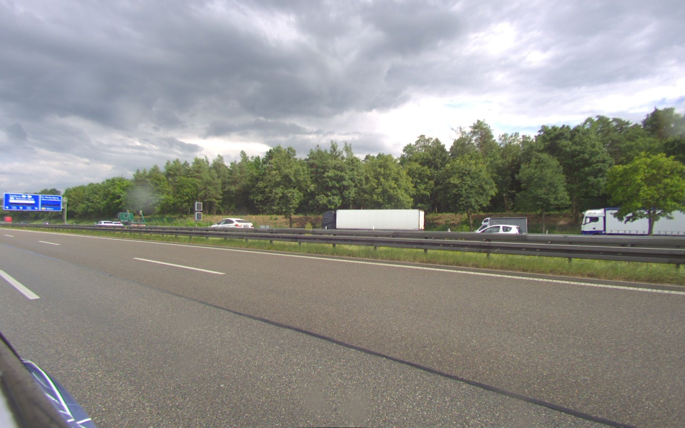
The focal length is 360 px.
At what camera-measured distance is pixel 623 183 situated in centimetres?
2999

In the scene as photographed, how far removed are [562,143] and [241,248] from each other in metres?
54.4

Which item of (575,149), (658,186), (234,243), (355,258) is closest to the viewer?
(355,258)

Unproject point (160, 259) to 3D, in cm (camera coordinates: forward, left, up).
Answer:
(1289, 642, -166)

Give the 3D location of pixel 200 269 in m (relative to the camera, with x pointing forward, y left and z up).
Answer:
(10.08, 3.87, -1.57)

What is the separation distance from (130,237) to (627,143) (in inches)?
2730

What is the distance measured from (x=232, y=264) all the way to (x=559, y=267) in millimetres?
9082

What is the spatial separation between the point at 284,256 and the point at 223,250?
428 cm

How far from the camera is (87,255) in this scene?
14.9 meters

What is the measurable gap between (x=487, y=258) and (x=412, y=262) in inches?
84.9

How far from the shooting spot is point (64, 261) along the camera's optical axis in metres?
13.0

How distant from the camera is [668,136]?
62.3 metres

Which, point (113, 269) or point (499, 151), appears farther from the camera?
point (499, 151)

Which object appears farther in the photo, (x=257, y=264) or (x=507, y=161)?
(x=507, y=161)

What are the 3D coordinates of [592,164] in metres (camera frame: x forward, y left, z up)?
(51.46, -36.83, 6.82)

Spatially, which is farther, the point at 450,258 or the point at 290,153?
the point at 290,153

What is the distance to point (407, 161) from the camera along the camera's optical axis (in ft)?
258

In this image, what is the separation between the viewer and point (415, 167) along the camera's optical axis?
65268mm

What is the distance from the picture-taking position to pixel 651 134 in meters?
63.4

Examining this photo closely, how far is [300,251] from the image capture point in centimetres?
1456

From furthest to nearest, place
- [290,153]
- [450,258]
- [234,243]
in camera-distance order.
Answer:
[290,153], [234,243], [450,258]

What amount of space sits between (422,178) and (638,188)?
3608 cm

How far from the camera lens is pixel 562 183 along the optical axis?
155ft
